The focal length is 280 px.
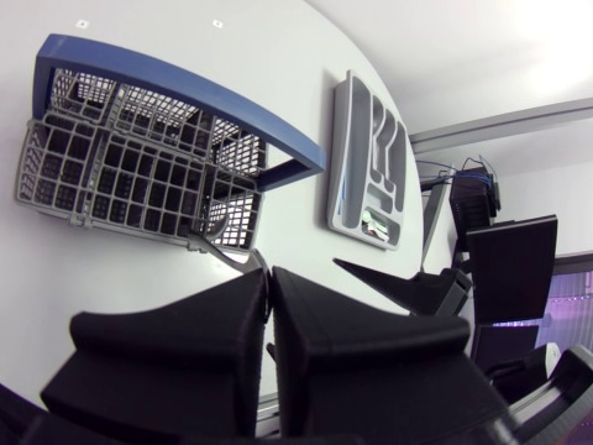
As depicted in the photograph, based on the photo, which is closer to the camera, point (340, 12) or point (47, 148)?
point (47, 148)

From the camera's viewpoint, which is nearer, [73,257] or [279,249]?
[73,257]

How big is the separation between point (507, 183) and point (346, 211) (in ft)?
6.05

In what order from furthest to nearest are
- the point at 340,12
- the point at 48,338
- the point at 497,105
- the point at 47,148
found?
the point at 497,105 → the point at 340,12 → the point at 48,338 → the point at 47,148

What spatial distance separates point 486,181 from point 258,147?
1.29m

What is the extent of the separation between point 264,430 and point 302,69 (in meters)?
0.67

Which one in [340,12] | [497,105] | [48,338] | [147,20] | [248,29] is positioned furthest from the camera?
[497,105]

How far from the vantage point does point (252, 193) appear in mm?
276

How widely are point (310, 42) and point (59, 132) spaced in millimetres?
583

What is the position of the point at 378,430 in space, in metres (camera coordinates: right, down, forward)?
(0.012, 0.030, 0.031)

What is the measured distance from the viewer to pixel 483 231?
1.01 m

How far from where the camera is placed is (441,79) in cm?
84.7

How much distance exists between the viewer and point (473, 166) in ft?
4.57

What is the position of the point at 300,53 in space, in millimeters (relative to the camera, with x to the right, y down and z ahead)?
(16, -362, 526)

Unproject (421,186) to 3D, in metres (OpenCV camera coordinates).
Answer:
(0.716, -0.195, 1.473)

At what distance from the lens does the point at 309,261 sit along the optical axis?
494mm

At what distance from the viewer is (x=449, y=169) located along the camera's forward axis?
4.390 ft

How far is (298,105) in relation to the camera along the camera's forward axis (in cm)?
50.4

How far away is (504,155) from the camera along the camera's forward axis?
133.8 cm

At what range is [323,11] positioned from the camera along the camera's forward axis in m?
0.62

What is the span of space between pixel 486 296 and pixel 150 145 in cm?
154.1

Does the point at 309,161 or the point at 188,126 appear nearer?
the point at 309,161

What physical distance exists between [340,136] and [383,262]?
340mm
